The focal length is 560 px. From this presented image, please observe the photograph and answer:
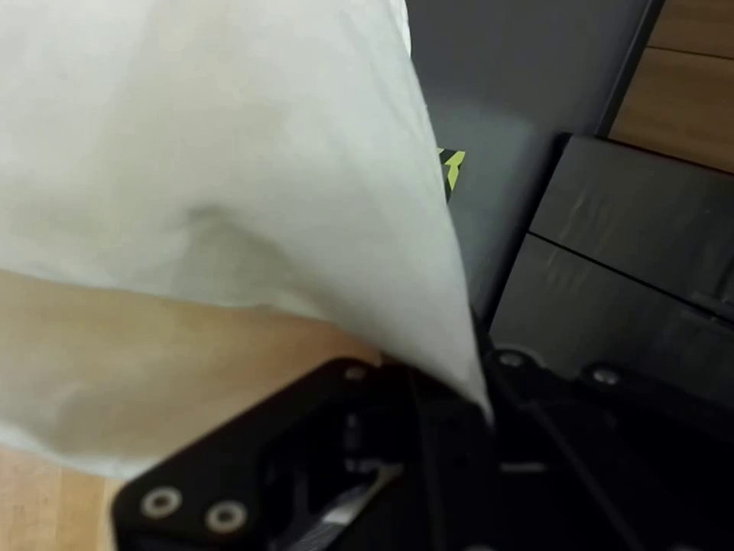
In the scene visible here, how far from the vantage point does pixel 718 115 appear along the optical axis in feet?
6.011

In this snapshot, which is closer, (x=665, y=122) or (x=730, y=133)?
(x=730, y=133)

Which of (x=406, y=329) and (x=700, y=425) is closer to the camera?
(x=700, y=425)

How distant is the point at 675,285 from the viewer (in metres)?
1.771

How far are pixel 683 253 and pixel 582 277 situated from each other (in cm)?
31.7

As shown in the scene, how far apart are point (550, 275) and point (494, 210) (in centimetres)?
33.0

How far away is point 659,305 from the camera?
1792mm

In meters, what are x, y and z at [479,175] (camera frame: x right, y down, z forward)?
(0.364, -0.324, 1.835)

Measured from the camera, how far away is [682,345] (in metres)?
1.740

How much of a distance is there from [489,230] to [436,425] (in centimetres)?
194.9

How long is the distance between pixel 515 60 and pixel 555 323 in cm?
90.9

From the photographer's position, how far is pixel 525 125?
1.874 metres

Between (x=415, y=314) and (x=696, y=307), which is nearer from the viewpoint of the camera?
(x=415, y=314)

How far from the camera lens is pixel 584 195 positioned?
1.995m

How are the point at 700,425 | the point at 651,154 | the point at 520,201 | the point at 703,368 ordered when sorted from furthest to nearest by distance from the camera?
the point at 520,201, the point at 651,154, the point at 703,368, the point at 700,425

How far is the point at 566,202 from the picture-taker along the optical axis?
6.688 ft

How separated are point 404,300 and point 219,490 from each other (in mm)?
67

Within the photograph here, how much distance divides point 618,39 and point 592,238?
0.703 metres

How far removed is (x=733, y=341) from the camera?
5.408 ft

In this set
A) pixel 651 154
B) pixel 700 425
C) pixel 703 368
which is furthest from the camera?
pixel 651 154

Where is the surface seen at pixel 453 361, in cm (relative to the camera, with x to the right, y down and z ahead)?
(1.9, 1.9, 12.4)

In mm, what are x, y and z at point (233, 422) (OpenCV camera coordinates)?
(-24, 27, 101)

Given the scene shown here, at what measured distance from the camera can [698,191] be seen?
1750 mm
